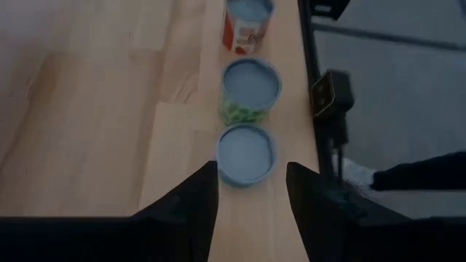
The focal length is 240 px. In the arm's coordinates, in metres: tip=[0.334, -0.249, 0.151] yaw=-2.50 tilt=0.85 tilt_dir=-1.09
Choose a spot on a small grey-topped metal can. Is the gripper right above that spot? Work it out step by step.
Small grey-topped metal can: pixel (251, 81)
Where the gripper would land: (218, 218)
Error right in the image ~ 0.024 m
Error up in the image ~ 0.132 m
Image right, in the arm's axes = (cos(yaw), sin(yaw)) = (cos(-2.50), sin(-2.50)) = (-0.801, -0.598)
Image up, in the arm's axes = (-sin(yaw), cos(yaw)) = (0.598, -0.801)
Move = error right * image right + error up * image up = 0.024 * (-0.801, -0.598) + 0.132 * (0.598, -0.801) = (0.060, -0.120) m
Goal = tip + move = (0.334, -0.249) + (0.060, -0.120) = (0.394, -0.369) m
Length of the move = sqrt(0.060**2 + (-0.120)**2) = 0.134 m
Lined up (within 0.02 m)? 0.134 >= 0.02, so no
